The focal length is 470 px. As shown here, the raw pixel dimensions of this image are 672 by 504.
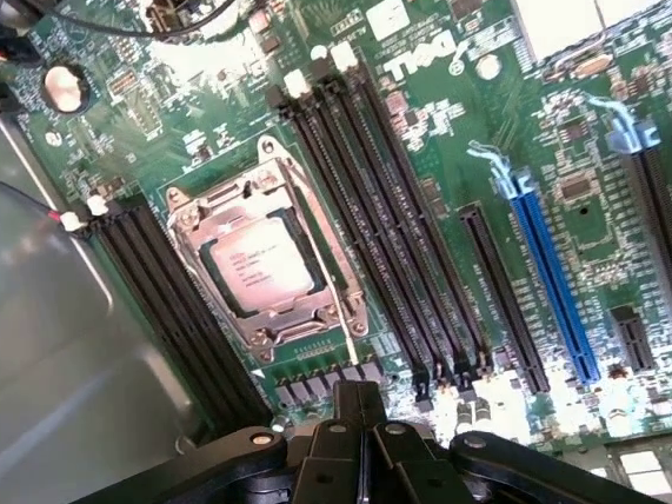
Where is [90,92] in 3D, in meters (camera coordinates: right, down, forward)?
(-0.118, -0.076, 0.218)

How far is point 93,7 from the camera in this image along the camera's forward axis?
0.204 m

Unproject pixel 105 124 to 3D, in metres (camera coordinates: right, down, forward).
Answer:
(-0.112, -0.062, 0.223)

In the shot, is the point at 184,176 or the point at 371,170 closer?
the point at 371,170

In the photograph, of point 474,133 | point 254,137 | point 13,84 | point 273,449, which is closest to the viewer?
point 273,449

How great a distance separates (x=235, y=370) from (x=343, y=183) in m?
0.122

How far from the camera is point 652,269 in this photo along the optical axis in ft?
0.614

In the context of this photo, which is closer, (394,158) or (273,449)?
(273,449)

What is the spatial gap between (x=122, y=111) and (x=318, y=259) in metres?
0.117

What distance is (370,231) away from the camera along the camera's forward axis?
0.204 m

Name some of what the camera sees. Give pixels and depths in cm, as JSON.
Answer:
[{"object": "cpu", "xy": [260, 266], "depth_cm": 22.0}, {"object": "green motherboard", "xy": [464, 133], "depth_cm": 18.6}]

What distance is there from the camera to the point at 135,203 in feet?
0.735

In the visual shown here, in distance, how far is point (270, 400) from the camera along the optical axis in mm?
259

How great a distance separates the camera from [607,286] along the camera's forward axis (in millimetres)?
194

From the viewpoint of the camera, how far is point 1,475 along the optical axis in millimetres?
174

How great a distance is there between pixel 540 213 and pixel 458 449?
0.111 meters

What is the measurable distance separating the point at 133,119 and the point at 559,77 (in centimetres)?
18.3

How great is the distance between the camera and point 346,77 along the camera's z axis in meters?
0.177
